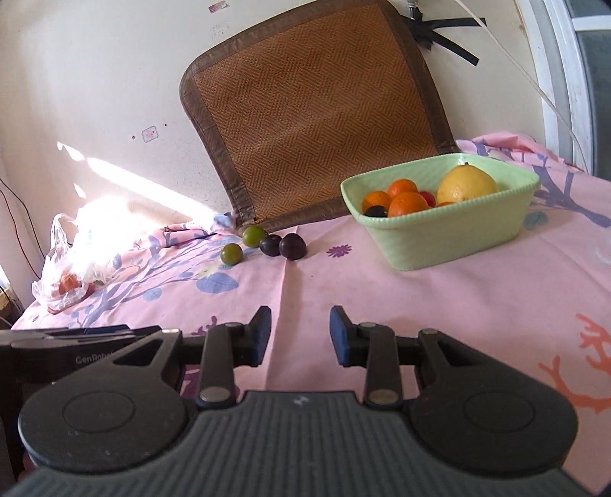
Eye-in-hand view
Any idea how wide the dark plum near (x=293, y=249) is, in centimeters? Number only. 2.8
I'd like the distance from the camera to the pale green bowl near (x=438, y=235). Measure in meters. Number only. 0.189
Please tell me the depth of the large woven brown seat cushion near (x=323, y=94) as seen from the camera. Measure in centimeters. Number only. 39.2
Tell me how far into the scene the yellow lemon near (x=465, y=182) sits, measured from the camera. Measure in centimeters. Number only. 21.1
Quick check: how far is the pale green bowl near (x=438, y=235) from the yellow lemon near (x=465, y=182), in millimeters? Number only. 67
